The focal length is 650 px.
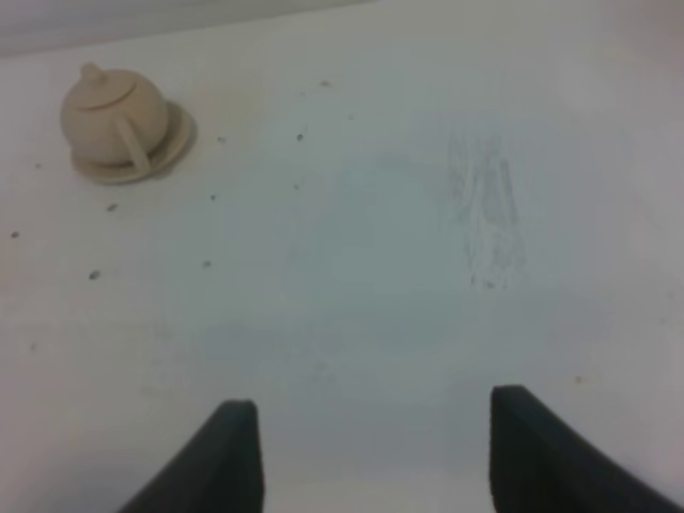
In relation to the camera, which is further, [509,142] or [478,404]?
[509,142]

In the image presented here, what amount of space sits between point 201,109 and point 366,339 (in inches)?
11.55

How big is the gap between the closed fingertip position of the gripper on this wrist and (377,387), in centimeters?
27.5

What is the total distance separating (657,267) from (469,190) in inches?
5.32

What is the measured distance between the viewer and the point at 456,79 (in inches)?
22.06

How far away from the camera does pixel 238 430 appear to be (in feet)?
0.335

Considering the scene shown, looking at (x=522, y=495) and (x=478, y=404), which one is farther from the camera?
(x=478, y=404)

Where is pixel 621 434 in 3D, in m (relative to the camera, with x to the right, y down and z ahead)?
(0.148, 0.095, 0.351)

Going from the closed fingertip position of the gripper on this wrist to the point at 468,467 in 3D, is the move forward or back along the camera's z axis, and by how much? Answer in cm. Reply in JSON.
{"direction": "forward", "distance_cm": 23.3}

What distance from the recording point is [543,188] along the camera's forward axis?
46.9cm

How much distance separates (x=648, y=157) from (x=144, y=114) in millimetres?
389

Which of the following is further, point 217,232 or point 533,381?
point 217,232

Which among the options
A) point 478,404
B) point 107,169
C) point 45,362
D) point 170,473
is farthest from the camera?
point 107,169

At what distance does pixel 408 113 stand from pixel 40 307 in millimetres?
321

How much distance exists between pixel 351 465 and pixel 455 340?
9.9 centimetres

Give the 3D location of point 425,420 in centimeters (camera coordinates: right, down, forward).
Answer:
(4.6, 9.3, 37.3)

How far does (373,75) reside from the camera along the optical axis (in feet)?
1.913

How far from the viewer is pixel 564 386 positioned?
1.222 feet

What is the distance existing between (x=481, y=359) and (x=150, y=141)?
0.327 meters

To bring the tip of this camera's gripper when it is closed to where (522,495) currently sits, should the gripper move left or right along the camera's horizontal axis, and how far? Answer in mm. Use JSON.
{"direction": "right", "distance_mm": 25}

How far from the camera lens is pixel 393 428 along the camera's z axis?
14.67 inches

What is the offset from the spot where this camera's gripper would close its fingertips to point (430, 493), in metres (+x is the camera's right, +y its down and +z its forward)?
(0.043, 0.095, 0.228)

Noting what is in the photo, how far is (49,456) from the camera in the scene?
396 millimetres

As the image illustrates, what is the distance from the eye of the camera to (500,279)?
424mm

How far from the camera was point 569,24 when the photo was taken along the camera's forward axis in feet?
1.922

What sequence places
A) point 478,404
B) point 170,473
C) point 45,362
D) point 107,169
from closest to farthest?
point 170,473
point 478,404
point 45,362
point 107,169

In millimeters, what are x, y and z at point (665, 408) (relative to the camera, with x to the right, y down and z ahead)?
(174, 82, 356)
